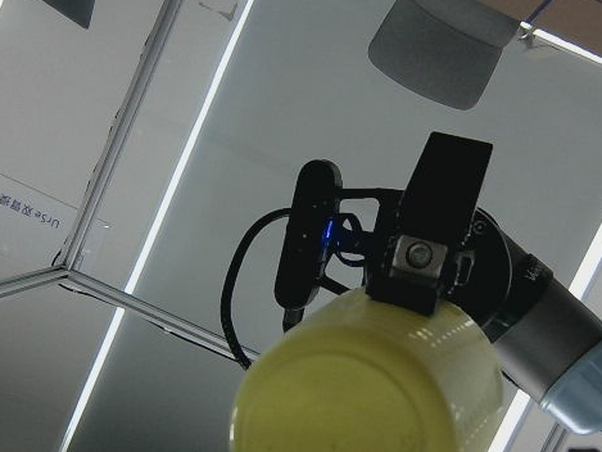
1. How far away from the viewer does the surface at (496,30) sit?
197.2 cm
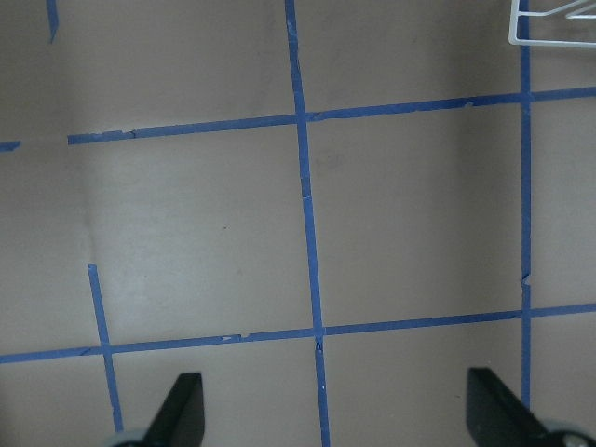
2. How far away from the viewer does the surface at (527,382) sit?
50.9 cm
